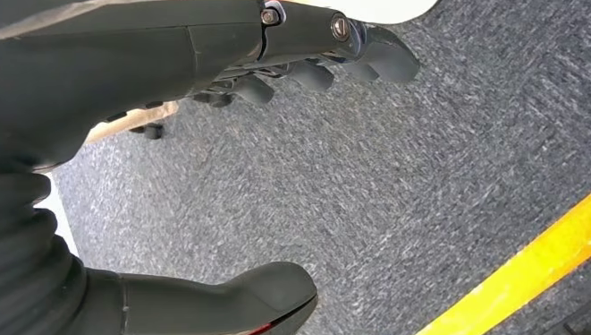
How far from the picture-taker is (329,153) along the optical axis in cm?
82.9

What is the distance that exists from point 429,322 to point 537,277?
0.673 feet

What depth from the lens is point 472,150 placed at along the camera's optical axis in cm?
62.7

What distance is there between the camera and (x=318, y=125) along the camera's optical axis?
850 millimetres

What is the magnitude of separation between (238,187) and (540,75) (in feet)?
2.395

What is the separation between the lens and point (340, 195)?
2.658ft

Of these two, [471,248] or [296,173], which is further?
[296,173]

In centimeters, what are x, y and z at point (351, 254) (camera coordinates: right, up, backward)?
(11.7, -18.0, -79.3)

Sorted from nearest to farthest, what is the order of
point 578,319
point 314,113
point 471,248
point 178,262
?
point 578,319
point 471,248
point 314,113
point 178,262

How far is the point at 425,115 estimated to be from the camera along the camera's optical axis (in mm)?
683

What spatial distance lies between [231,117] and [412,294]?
644 millimetres

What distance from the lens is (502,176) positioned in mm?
597

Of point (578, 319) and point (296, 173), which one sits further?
point (296, 173)

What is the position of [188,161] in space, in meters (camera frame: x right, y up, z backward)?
(-0.328, 0.018, -1.200)

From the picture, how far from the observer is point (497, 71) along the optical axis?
23.73 inches

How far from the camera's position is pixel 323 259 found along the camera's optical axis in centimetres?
84.2

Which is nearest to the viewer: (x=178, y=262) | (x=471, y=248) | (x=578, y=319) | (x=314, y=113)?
(x=578, y=319)

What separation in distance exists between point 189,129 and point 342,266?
2.148 feet

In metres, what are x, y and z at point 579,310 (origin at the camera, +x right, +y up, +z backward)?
(0.393, -0.197, -0.508)

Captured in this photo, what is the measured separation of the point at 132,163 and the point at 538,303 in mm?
1331

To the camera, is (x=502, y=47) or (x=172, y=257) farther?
(x=172, y=257)

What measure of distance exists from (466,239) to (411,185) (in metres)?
0.132

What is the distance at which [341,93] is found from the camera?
0.807 meters
